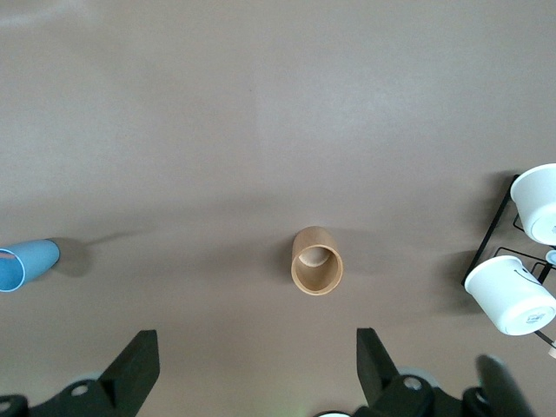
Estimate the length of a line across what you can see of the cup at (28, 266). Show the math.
Real size ~ 6.7 cm
Edges: (24, 243), (31, 279)
Size in pixels = sqrt((31 - 24)**2 + (279 - 243)**2) = 37 px
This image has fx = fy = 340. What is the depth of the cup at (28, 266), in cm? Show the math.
Depth = focal length * real size / size in pixels = 340 * 6.7 / 37 = 61.6 cm
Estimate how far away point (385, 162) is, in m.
0.60
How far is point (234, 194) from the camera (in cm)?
63.0
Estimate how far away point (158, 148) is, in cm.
62.1
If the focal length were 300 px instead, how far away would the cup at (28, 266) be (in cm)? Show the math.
Depth = focal length * real size / size in pixels = 300 * 6.7 / 37 = 54.3 cm
